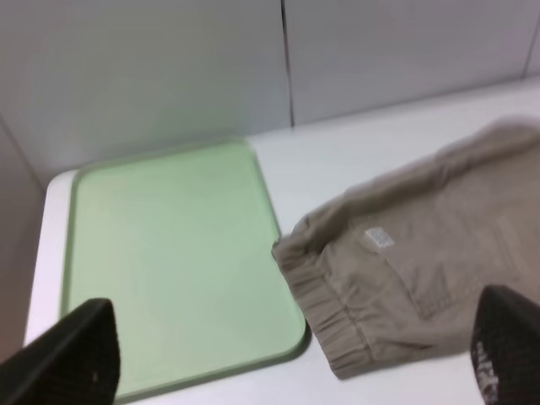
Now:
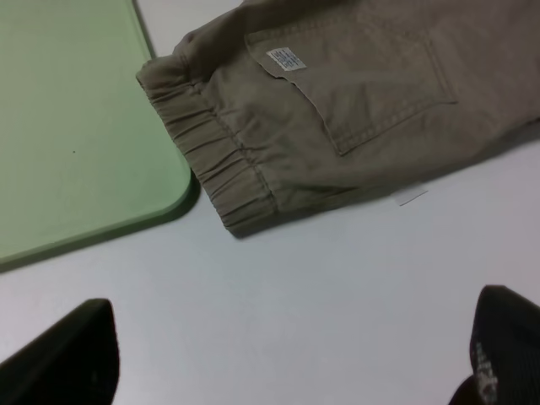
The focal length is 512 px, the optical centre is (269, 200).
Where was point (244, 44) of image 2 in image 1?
[347, 225]
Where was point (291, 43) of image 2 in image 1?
[383, 224]
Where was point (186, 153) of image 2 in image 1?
[304, 310]
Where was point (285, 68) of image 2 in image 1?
[379, 244]
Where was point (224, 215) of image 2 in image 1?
[331, 360]
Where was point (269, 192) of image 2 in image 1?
[366, 345]
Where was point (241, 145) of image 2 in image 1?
[345, 306]
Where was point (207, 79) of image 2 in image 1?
[319, 252]
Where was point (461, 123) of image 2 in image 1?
[524, 297]
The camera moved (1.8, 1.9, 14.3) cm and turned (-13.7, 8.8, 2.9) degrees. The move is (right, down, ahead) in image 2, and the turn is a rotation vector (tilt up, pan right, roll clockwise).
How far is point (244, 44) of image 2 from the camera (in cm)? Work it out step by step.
Match in image 1: (347, 225)
Lens distortion: small
With the camera's turn undone = (347, 225) rotated by (13.7, -8.8, -2.9) degrees = (266, 100)
Disparity in y = 100 - 44 = 56 px
Pixels from centre = 100 - 200 = -100 px
Depth = (focal length * move down - pixels from centre * move ahead) / disparity = (512 * 1.9 - (-100) * 14.3) / 56 = (972.8 - (-1430)) / 56 = 2402.8 / 56 = 42.9 cm
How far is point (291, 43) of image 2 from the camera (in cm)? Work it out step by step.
Match in image 1: (383, 224)
Lens distortion: small
With the camera's turn undone = (383, 224) rotated by (13.7, -8.8, -2.9) degrees = (302, 97)
Disparity in y = 97 - 43 = 54 px
Pixels from centre = 97 - 200 = -103 px
Depth = (focal length * move down - pixels from centre * move ahead) / disparity = (512 * 1.9 - (-103) * 14.3) / 54 = (972.8 - (-1472.9)) / 54 = 2445.7 / 54 = 45.3 cm
